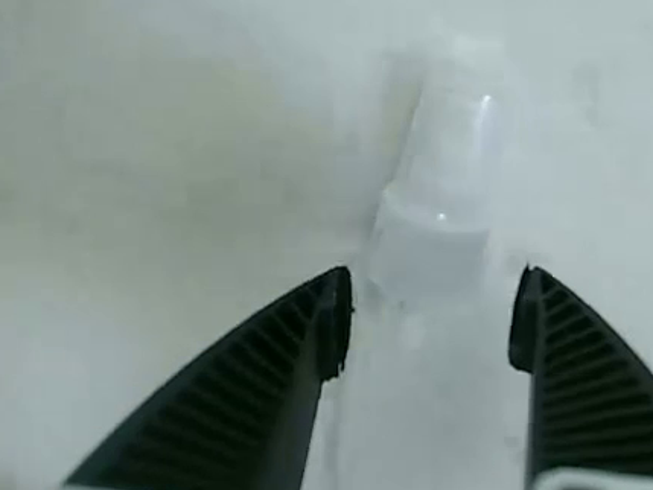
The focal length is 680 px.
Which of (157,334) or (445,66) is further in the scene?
(157,334)

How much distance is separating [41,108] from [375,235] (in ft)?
0.25

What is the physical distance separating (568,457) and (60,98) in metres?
0.12

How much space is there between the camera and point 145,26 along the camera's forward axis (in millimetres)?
141

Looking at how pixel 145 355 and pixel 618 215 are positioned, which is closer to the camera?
pixel 618 215

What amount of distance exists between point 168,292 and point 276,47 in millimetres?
64

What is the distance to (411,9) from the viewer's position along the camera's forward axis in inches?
5.23

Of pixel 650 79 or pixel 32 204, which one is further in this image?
pixel 32 204

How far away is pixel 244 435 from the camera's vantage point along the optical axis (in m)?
0.10

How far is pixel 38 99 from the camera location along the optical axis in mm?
150

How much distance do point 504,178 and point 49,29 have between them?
99 millimetres

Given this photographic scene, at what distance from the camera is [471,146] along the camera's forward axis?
5.57 inches

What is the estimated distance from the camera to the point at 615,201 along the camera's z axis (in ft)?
0.48

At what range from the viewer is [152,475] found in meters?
0.09

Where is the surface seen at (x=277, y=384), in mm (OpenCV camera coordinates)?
(-7, 21, 107)

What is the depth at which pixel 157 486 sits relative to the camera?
0.09m

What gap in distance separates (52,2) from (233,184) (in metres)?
0.05

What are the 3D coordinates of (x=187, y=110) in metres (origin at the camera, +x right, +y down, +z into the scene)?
(-0.029, -0.029, 0.147)

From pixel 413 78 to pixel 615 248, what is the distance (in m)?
0.06

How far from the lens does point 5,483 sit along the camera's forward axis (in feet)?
0.66

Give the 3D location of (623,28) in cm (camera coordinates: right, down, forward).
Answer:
(5.9, -4.3, 13.0)
